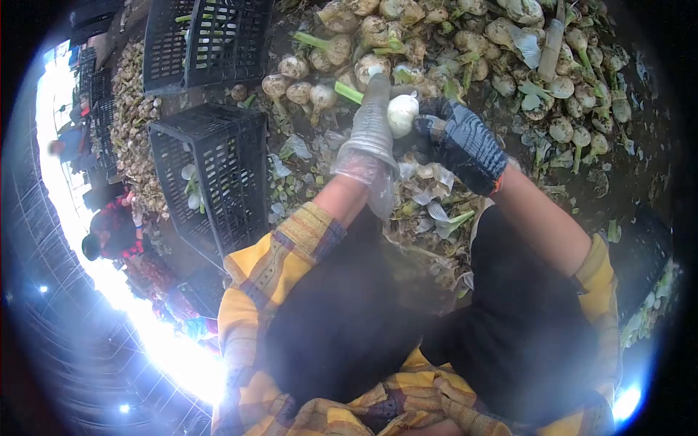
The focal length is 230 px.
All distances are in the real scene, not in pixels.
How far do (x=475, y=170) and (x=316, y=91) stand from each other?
1.072 ft

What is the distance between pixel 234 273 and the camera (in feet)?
0.735

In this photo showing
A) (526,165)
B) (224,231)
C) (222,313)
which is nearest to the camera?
(222,313)

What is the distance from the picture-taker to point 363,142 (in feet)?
0.751

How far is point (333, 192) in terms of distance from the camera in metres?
0.248

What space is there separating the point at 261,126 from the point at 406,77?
1.265 ft

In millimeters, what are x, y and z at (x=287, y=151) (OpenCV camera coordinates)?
(-154, -168, 552)

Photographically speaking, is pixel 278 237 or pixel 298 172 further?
pixel 298 172

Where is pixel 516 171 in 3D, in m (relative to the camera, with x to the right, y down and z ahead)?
(0.172, -0.045, 0.177)

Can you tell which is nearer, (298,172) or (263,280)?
(263,280)

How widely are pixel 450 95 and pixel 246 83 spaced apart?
0.484 metres

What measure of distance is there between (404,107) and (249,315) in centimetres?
27.7

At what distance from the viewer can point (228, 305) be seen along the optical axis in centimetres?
21.0

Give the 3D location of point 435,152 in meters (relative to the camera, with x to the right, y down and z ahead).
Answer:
(0.105, -0.076, 0.246)

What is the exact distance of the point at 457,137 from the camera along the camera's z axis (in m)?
0.186

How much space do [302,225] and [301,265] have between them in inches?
1.77

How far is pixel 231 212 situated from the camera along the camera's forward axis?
54.6cm

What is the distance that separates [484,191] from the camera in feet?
0.680

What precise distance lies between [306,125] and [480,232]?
0.436 metres

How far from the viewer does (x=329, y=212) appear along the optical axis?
9.78 inches

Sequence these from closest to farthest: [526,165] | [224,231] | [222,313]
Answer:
[222,313]
[526,165]
[224,231]

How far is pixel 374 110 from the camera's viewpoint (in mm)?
218
